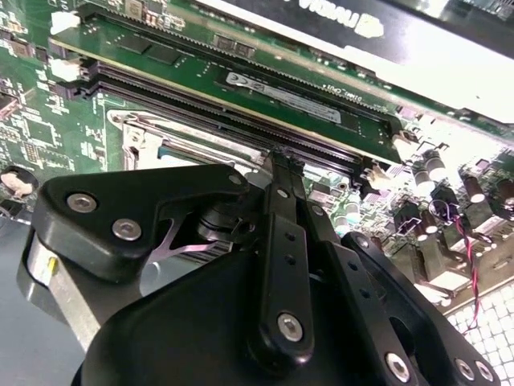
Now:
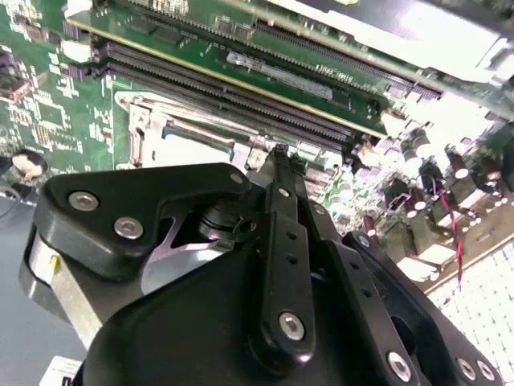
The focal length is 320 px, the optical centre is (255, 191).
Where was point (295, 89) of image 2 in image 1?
[300, 112]
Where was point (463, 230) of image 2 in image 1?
[477, 255]
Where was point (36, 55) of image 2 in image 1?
[23, 72]
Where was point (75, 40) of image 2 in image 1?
[63, 59]
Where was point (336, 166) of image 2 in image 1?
[342, 186]
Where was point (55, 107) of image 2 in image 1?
[44, 124]
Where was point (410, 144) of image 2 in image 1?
[422, 166]
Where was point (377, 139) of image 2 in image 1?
[388, 165]
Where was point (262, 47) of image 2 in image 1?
[264, 65]
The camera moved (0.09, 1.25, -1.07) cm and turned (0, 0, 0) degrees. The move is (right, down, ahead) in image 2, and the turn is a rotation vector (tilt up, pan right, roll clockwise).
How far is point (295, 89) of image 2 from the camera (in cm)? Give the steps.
In image 1: (300, 112)
Lens distortion: small
Without the rotation = (300, 112) rotated by (0, 0, 0) degrees = (300, 112)
Parallax in y = 112 - 89 = 23 px
Pixels from centre = 112 - 191 = -79 px
Depth = (focal length × move down - pixels from centre × move ahead) / parallax = (320 × 1.25 - (-79) × (-1.07)) / 23 = (400 - 84.53) / 23 = 315.47 / 23 = 13.7 cm
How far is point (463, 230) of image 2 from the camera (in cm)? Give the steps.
In image 1: (477, 255)
Lens distortion: small
Without the rotation = (477, 255) rotated by (0, 0, 0) degrees = (477, 255)
Parallax in y = 255 - 230 = 25 px
Pixels from centre = 255 - 191 = 64 px
Depth = (focal length × move down - pixels from centre × move ahead) / parallax = (320 × 1.25 - 64 × (-1.07)) / 25 = (400 - (-68.48)) / 25 = 468.48 / 25 = 18.7 cm
